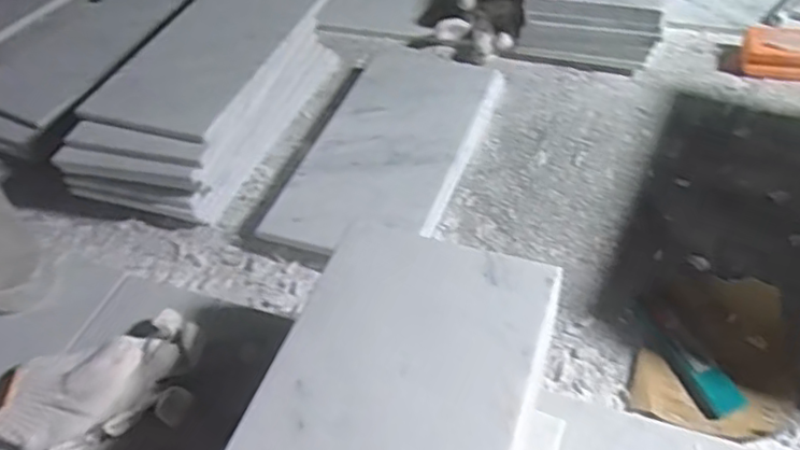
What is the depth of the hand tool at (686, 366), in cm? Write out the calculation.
Edges: (641, 302), (728, 415)
Actual size across the line of sight ≈ 11.0 cm
Size in the image = √((728 - 641)² + (415 - 302)²) = 143 px
Focal length ≈ 660 px
Depth = focal length · actual size / size in the image = 660 · 11.0 / 143 = 50.8 cm
